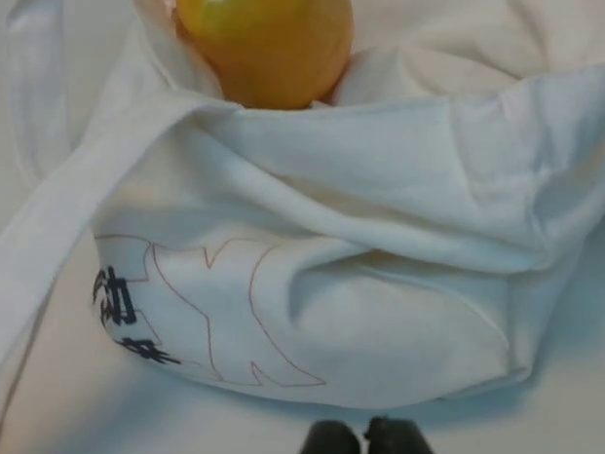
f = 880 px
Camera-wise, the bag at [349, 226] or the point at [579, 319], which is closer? bag at [349, 226]
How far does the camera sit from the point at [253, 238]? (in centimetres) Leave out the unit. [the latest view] 26
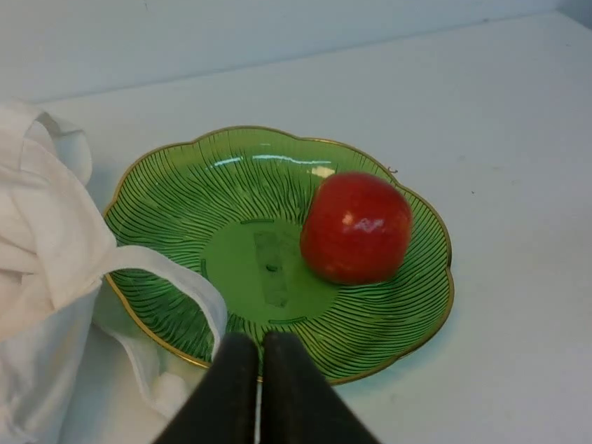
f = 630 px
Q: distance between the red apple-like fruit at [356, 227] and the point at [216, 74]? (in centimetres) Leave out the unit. 34
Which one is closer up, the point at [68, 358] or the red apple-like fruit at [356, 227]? point at [68, 358]
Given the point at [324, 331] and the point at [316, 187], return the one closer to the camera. point at [324, 331]
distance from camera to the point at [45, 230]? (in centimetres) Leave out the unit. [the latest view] 39
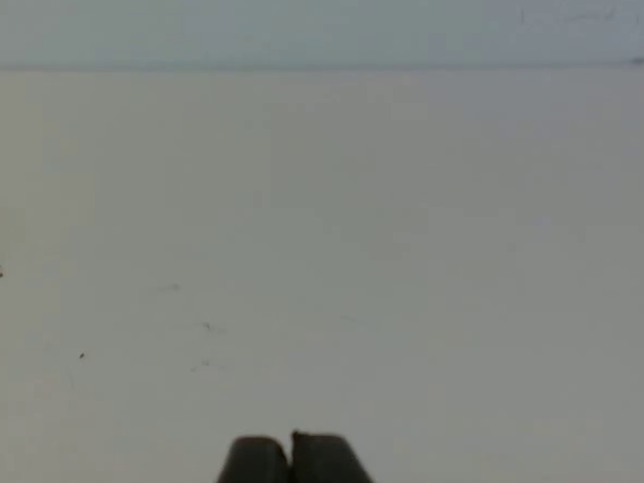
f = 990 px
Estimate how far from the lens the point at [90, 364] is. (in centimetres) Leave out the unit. 37
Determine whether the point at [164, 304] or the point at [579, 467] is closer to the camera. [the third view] point at [579, 467]
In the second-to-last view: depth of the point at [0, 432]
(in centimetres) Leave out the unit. 27
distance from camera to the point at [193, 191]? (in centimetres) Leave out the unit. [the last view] 46
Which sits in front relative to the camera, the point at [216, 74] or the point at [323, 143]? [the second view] point at [323, 143]
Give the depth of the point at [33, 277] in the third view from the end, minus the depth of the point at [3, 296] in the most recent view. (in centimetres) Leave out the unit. -17
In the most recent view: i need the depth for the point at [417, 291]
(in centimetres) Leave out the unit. 40
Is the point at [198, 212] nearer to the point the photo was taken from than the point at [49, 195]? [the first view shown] no
